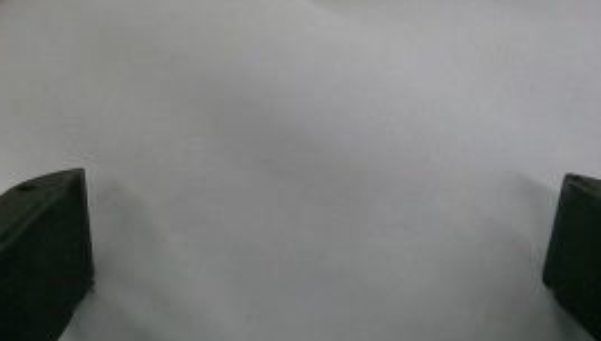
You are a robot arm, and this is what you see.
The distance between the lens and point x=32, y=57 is 11.9 cm.
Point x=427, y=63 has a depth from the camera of 12.5 cm.
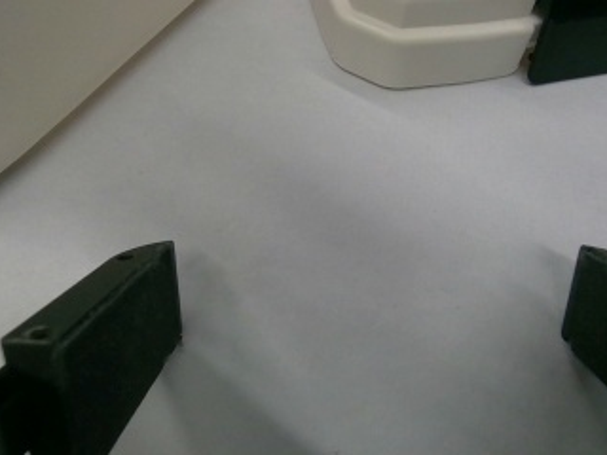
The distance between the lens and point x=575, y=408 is 8.4 cm.
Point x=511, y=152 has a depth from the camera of 11.9 cm.
